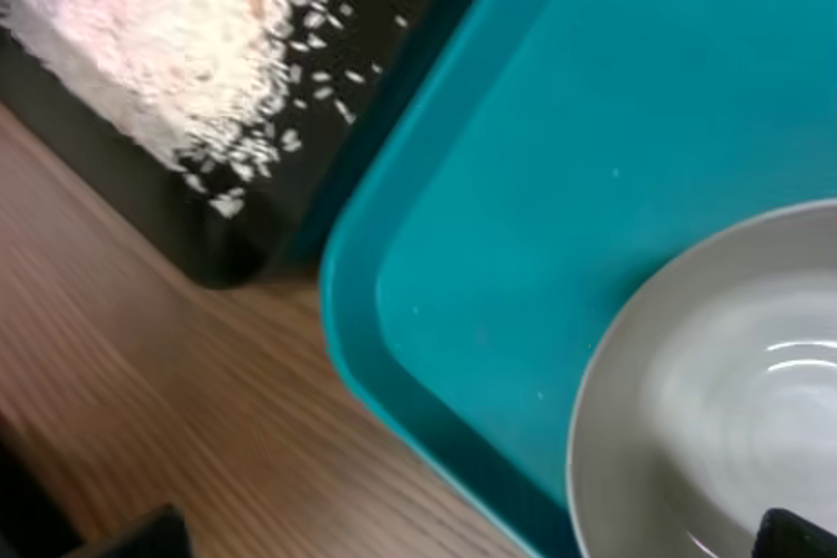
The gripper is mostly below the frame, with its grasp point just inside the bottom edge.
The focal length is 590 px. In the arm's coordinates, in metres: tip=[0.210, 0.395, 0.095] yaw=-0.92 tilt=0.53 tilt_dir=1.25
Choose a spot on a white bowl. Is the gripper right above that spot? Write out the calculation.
White bowl: at (819, 379)
Spot straight below the gripper: (568, 433)
Offset right in the picture ≈ 0.070 m
Offset up in the picture ≈ 0.019 m
Picture right, in the arm's axes = (cos(yaw), sin(yaw)) = (cos(-0.92), sin(-0.92)) = (0.606, -0.796)
Picture up, in the arm's axes = (-sin(yaw), cos(yaw)) = (0.796, 0.606)
Move = offset right * picture right + offset up * picture up = 0.070 * (0.606, -0.796) + 0.019 * (0.796, 0.606) = (0.058, -0.044) m
New position = tip + move = (0.210, 0.395) + (0.058, -0.044) = (0.268, 0.351) m
Distance to move = sqrt(0.058^2 + (-0.044)^2) = 0.073 m
Lined up (within 0.02 m)? 0.073 >= 0.02, so no
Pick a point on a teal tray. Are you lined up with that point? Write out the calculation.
Teal tray: at (616, 124)
Spot straight below the gripper: (568, 433)
Offset right in the picture ≈ 0.015 m
Offset up in the picture ≈ 0.098 m
Picture right, in the arm's axes = (cos(yaw), sin(yaw)) = (cos(-0.92), sin(-0.92)) = (0.606, -0.796)
Picture up, in the arm's axes = (-sin(yaw), cos(yaw)) = (0.796, 0.606)
Move = offset right * picture right + offset up * picture up = 0.015 * (0.606, -0.796) + 0.098 * (0.796, 0.606) = (0.087, 0.047) m
New position = tip + move = (0.210, 0.395) + (0.087, 0.047) = (0.297, 0.442) m
Distance to move = sqrt(0.087^2 + 0.047^2) = 0.099 m
Lined up (within 0.02 m)? 0.099 >= 0.02, so no
